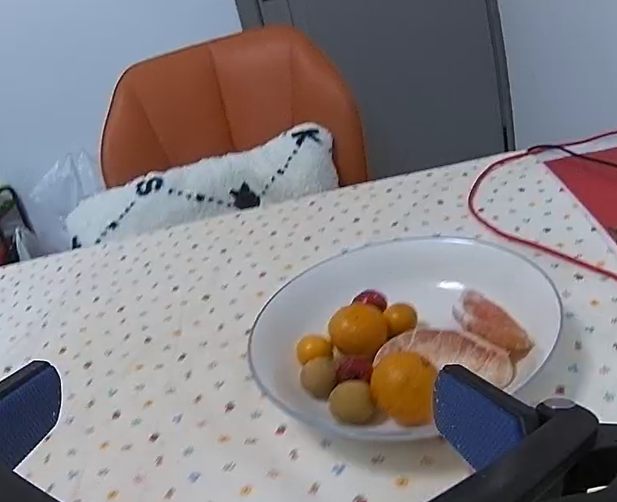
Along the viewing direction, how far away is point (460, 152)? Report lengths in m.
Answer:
about 2.095 metres
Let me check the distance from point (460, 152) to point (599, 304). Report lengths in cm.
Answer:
about 178.7 centimetres
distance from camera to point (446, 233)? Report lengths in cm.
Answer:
about 53.3 centimetres
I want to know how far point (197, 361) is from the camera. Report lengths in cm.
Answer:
about 44.0 centimetres
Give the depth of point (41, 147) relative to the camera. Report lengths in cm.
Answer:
about 198.5 centimetres
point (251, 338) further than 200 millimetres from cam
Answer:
yes
